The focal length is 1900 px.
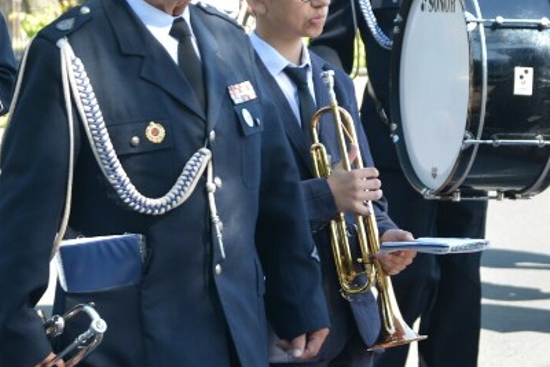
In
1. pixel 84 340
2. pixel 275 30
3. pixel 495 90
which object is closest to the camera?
pixel 84 340

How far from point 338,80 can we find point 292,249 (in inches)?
38.9

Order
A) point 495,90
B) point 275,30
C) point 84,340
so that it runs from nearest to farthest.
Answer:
point 84,340 → point 275,30 → point 495,90

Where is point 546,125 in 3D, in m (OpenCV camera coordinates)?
(0.90, -0.19, 6.26)

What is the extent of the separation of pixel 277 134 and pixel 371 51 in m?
2.57

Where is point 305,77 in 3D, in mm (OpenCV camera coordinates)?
(85, -293, 5239)

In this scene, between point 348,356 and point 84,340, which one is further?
point 348,356

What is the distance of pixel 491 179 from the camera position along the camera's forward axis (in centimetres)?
632

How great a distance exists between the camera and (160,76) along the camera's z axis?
4.24 m

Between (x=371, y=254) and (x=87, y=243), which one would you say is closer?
(x=87, y=243)

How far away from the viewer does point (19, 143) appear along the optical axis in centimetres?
417

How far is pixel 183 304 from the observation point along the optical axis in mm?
4178

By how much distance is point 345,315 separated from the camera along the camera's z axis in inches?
205

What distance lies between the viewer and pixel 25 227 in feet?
13.5

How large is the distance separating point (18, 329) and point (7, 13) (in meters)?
24.2

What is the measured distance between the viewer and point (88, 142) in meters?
4.18

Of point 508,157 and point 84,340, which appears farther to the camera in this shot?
point 508,157

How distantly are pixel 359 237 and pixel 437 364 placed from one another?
201 cm

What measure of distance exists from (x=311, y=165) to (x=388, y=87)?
1895 millimetres

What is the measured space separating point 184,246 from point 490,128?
2.20 metres

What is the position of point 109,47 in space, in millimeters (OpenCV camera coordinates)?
(-370, -304, 4241)

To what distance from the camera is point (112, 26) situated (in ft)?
14.0

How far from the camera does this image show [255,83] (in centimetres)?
454
